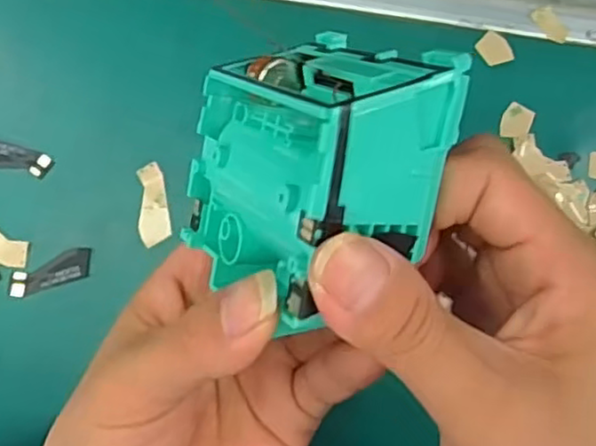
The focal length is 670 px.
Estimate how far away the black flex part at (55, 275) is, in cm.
30.1
